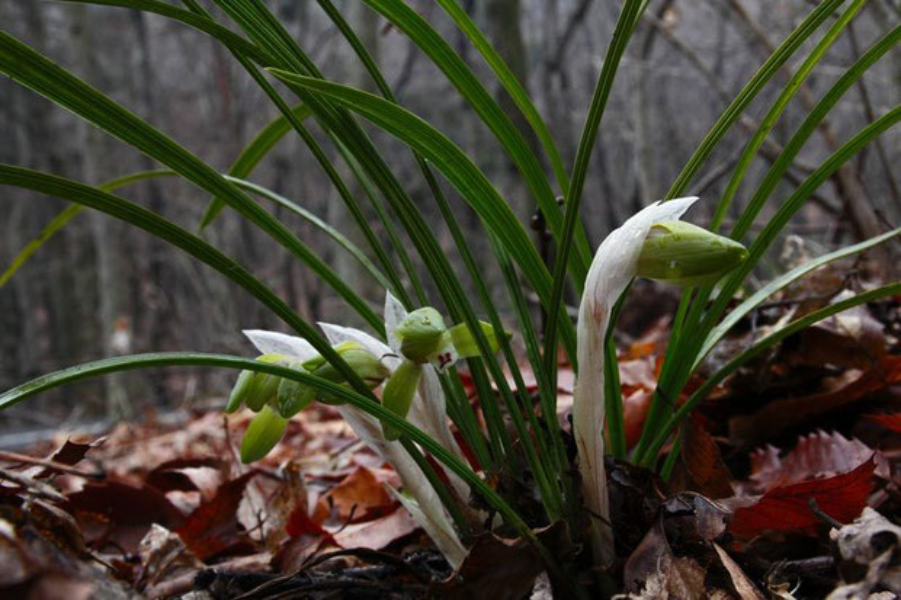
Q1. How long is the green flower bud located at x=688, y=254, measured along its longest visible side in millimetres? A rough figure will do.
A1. 30 millimetres

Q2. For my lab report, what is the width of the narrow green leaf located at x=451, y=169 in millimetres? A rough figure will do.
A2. 9 millimetres

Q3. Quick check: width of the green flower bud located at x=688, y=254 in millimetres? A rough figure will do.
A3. 18 millimetres

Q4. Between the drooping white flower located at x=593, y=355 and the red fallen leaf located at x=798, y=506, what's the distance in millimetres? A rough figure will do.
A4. 94 millimetres

